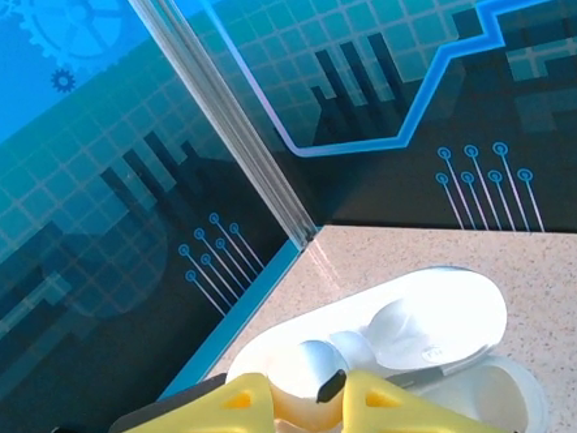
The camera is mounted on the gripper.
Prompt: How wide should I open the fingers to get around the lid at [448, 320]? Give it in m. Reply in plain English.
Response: The physical width of the lid at [448, 320] comes out to 0.020 m.

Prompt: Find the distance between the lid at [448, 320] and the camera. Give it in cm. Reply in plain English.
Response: The z-distance from the camera to the lid at [448, 320] is 10.8 cm.

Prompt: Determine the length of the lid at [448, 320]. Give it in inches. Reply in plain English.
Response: The maximum extent of the lid at [448, 320] is roughly 1.1 in.

